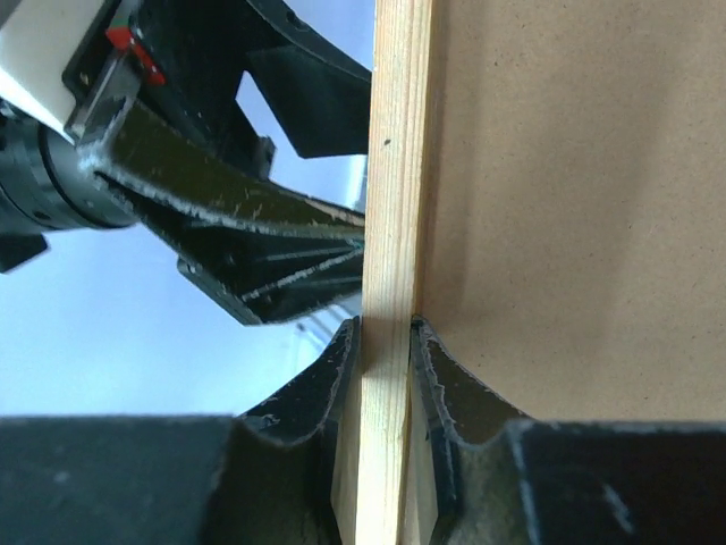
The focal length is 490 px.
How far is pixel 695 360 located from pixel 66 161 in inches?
8.96

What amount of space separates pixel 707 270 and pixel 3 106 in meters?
0.248

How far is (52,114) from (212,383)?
1.890ft

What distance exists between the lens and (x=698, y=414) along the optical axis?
0.163 metres

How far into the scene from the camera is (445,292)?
154 mm

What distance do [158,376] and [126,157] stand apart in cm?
55.0

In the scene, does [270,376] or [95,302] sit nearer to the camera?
[95,302]

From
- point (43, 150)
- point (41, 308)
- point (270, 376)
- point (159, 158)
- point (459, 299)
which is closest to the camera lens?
point (159, 158)

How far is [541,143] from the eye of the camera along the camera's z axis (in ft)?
0.476

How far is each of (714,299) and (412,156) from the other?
0.115 metres

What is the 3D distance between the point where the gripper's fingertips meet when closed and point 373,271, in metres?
0.024

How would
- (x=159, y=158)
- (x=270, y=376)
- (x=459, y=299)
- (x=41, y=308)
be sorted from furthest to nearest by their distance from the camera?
(x=270, y=376) > (x=41, y=308) > (x=459, y=299) > (x=159, y=158)

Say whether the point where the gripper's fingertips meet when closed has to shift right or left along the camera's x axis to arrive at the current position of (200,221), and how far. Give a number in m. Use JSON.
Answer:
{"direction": "left", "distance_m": 0.058}

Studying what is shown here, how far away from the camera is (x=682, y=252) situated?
0.500 ft

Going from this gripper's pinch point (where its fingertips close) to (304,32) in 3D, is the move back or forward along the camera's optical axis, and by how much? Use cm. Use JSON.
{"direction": "forward", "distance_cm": 3.9}

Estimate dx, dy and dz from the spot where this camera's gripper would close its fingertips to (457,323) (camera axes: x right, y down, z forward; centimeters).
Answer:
(2.3, -0.1, 0.7)

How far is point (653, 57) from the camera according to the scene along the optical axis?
141mm

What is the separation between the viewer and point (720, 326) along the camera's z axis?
157 mm

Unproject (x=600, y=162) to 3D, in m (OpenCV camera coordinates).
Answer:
(0.073, -0.034, 0.147)

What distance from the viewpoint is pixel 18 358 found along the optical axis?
518 millimetres

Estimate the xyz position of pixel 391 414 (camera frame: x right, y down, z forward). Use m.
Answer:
(0.008, 0.041, 0.140)

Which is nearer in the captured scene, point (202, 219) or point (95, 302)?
point (202, 219)

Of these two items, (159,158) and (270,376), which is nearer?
(159,158)

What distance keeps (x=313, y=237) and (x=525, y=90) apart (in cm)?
8.3

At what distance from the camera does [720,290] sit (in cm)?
15.5

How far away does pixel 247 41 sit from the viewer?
188 mm

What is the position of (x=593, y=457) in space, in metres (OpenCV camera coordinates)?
(0.015, 0.012, 0.031)
